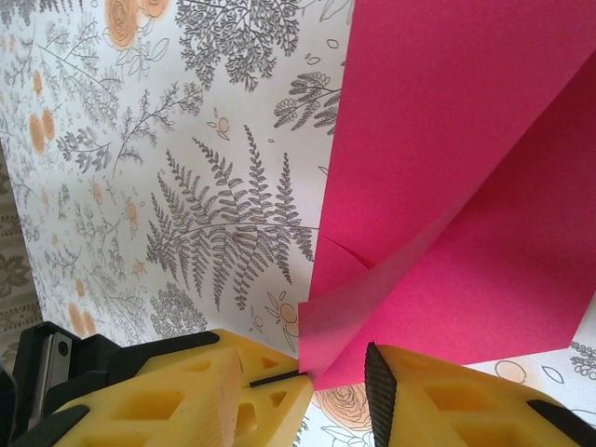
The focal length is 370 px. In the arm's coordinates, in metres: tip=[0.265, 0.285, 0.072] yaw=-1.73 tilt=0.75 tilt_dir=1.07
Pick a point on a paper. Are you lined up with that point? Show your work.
Paper: at (464, 72)
Spot straight below the gripper: (405, 292)
Error right in the image ≈ 0.016 m
Error up in the image ≈ 0.076 m
Image right, in the arm's axes = (cos(yaw), sin(yaw)) = (cos(-1.73), sin(-1.73)) = (-0.159, -0.987)
Image up, in the arm's axes = (-sin(yaw), cos(yaw)) = (0.987, -0.159)
Move = error right × image right + error up × image up = 0.016 × (-0.159, -0.987) + 0.076 × (0.987, -0.159) = (0.072, -0.028) m
Target = tip + move = (0.265, 0.285) + (0.072, -0.028) = (0.337, 0.257) m
Length of the move = √(0.072² + (-0.028)²) = 0.077 m
Lined up (within 0.02 m)? 0.077 ≥ 0.02, so no
